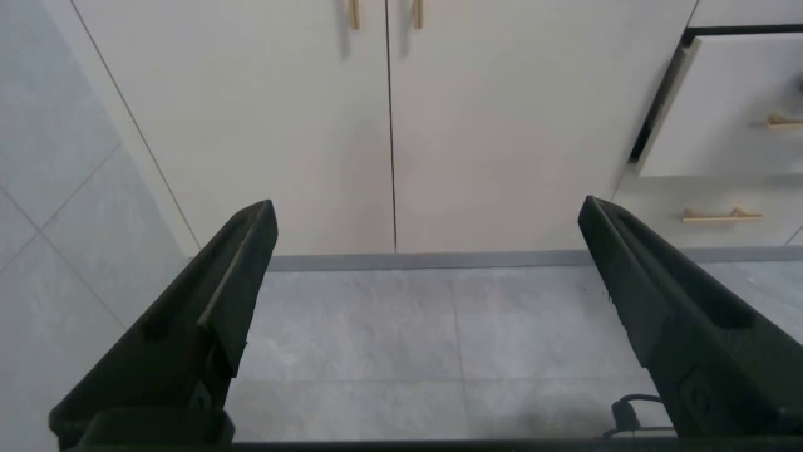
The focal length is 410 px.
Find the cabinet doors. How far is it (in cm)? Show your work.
Location: (503, 113)
Edge pixels: (393, 126), (639, 126)
Apparent span = 639 − 393 = 246 px
Actual span ≈ 39.2 cm
Distance from the camera = focal length × actual span / apparent span = 410 × 39.2 / 246 = 65.3 cm
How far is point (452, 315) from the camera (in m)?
0.895
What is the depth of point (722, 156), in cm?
68.7
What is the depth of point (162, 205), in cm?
76.6
